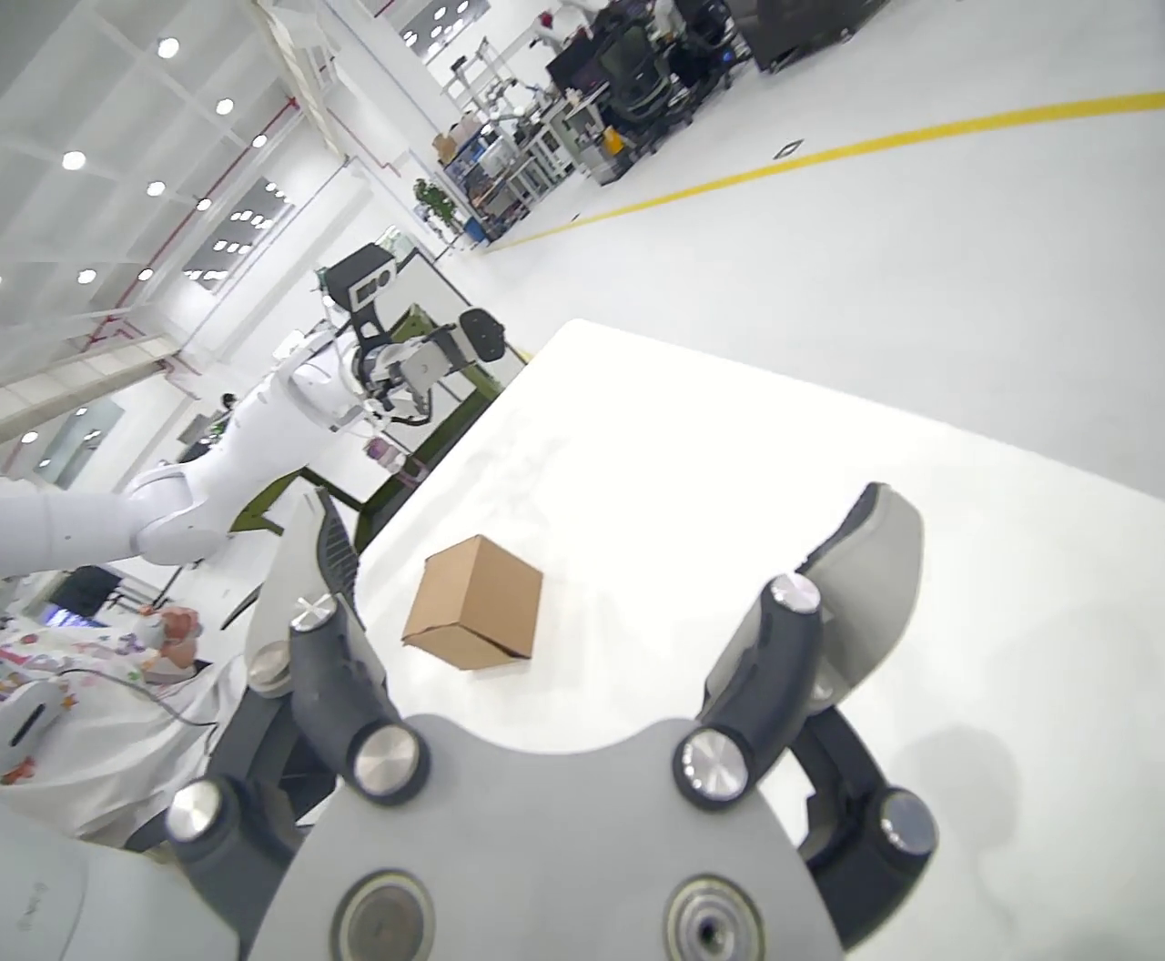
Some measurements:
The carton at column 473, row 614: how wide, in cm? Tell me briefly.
The carton at column 473, row 614 is approximately 11.0cm in width.
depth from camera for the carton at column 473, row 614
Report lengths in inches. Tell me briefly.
The z-distance from the camera to the carton at column 473, row 614 is 13.3in.
